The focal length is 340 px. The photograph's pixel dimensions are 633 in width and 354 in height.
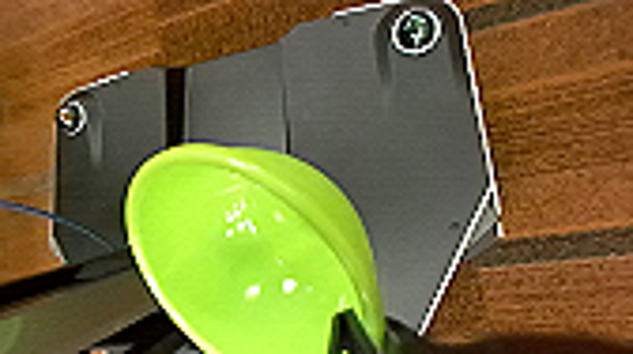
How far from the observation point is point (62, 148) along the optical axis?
0.557 meters

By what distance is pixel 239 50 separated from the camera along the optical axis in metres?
0.769

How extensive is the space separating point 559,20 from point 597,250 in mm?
405

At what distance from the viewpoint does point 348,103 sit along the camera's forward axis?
16.72 inches

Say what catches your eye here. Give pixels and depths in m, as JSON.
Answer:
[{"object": "yellow-green bowl", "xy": [254, 257], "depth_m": 0.172}]

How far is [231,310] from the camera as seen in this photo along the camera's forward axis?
6.54 inches

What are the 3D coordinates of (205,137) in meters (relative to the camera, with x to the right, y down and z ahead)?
(-0.167, -0.060, 0.516)

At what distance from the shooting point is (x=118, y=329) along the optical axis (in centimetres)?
25.9

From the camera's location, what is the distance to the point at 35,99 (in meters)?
0.949

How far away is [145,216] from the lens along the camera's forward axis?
5.86 inches

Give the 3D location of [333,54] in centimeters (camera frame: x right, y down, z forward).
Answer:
(2.3, -15.7, 43.5)

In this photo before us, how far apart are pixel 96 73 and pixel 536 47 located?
1.003m

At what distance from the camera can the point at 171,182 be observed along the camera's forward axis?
148 millimetres

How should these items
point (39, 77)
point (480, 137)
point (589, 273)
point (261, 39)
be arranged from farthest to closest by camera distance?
point (39, 77) > point (261, 39) > point (589, 273) > point (480, 137)

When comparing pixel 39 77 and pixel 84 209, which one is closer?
pixel 84 209

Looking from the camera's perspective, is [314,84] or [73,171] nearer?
[314,84]

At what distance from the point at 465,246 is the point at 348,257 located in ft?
0.971

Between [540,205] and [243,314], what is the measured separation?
2.029 feet
